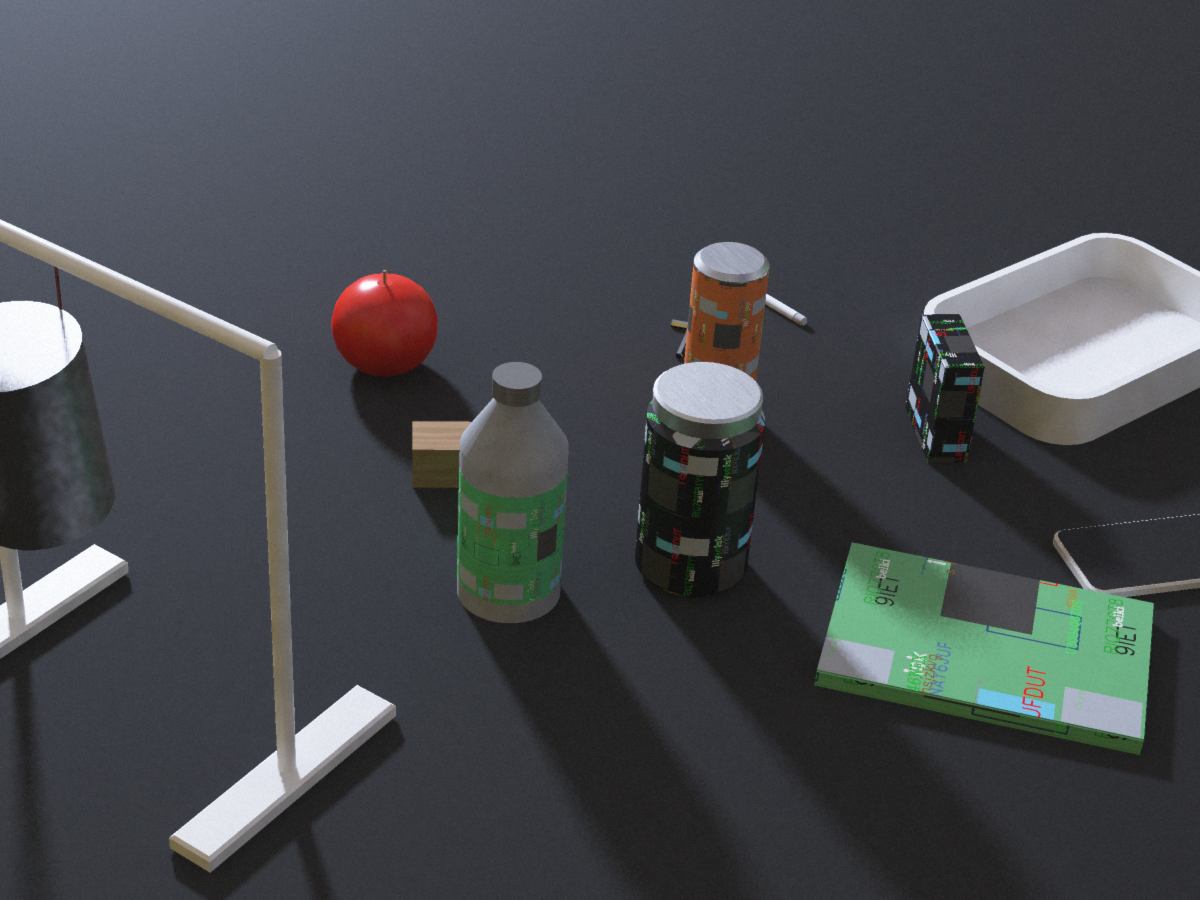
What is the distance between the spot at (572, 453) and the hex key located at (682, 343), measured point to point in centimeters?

around 17 centimeters

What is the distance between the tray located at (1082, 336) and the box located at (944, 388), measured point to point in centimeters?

around 24 centimeters

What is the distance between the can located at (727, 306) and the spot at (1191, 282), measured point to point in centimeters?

around 45 centimeters

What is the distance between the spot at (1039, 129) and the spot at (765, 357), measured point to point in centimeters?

around 51 centimeters

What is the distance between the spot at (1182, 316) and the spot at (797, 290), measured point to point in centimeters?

around 31 centimeters

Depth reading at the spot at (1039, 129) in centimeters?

around 197 centimeters

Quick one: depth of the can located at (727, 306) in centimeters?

around 145 centimeters

